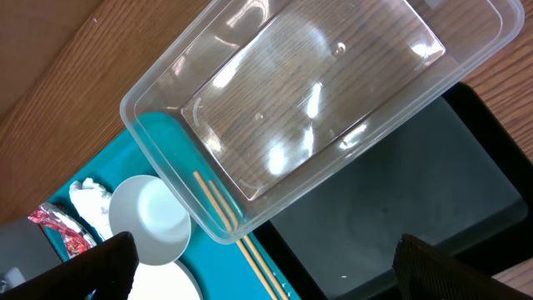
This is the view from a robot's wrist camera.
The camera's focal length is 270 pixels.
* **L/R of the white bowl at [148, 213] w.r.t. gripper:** Left.
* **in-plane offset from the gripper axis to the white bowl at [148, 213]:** Left: 0.164 meters, down: 0.169 meters.
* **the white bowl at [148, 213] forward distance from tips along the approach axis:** 0.234 meters.
